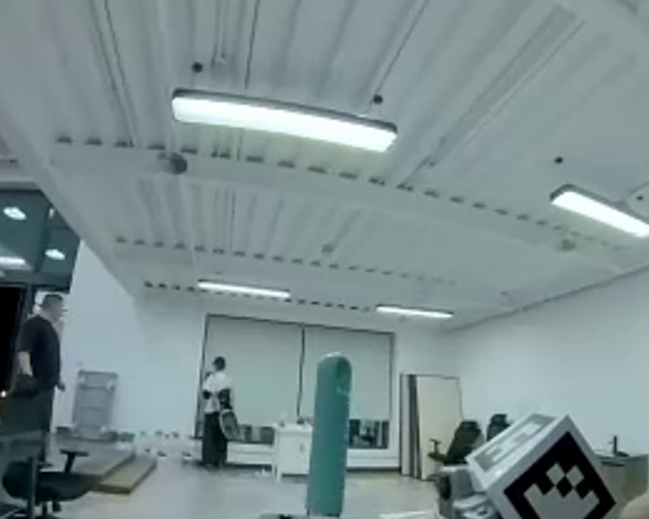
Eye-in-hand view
Q: What distance separates point (116, 507) from the camera (m)?
A: 2.60 m
Q: how far is point (93, 240) from point (405, 128) in real life
In m, please.
A: 3.06 m
Q: Report the point-to-point distance between point (522, 313) and point (111, 58). In m, please.
A: 5.59 m
Q: Tell me the distance from the viewpoint to point (111, 58). In m, please.
A: 1.82 m
